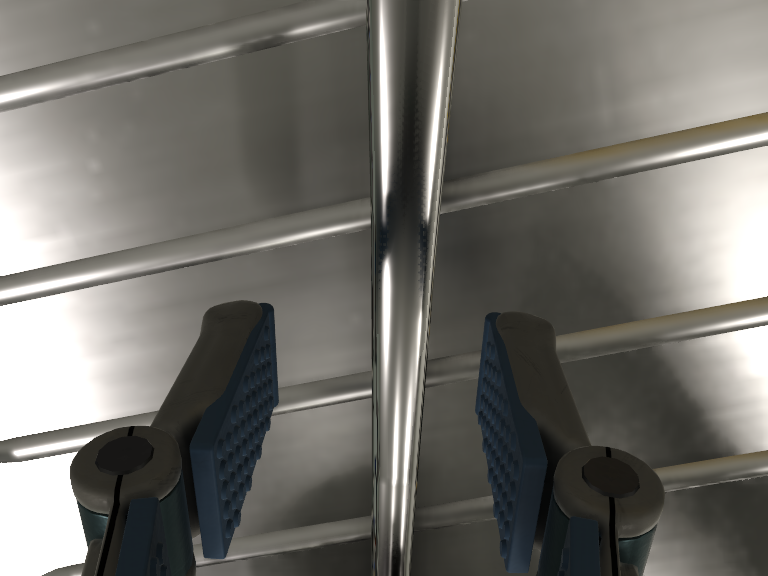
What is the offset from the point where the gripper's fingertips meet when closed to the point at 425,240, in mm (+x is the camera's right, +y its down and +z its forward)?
(11, -31, 17)

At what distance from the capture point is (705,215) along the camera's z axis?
0.545ft

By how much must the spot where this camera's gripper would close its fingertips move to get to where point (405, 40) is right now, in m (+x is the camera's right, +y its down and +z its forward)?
(0.006, -0.067, -0.003)

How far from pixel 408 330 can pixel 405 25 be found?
6.6 centimetres

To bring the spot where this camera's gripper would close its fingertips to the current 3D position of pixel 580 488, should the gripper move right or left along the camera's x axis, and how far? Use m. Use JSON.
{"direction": "right", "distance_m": 0.029}

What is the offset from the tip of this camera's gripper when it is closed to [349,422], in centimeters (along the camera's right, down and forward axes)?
(-0.8, 1.5, 5.5)

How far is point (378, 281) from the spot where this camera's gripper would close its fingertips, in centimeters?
3.2

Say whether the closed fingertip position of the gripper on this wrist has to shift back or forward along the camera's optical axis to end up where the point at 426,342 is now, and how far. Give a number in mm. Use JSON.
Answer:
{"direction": "forward", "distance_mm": 31}

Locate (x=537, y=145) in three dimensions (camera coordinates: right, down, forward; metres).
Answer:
(0.035, -0.033, 0.161)

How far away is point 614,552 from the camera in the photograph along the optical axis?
8.8 cm

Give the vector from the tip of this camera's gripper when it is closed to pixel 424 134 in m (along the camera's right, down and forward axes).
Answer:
(0.010, -0.051, 0.006)

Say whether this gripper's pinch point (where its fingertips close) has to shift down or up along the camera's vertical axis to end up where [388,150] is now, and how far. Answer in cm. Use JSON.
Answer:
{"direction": "up", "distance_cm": 4.9}

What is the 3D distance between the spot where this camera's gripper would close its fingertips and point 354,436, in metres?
0.060

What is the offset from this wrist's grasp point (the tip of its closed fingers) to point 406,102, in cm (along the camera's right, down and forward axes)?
(0.6, -5.7, 0.3)

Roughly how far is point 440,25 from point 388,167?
2.9cm

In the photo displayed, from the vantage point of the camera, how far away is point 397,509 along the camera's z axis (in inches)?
7.41

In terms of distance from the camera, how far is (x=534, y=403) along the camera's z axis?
0.113 m

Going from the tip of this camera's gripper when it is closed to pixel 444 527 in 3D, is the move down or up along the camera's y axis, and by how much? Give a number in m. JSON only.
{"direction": "down", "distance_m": 0.047}

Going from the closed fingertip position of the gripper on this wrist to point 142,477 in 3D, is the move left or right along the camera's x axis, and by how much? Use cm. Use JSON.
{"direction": "left", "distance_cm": 3.1}
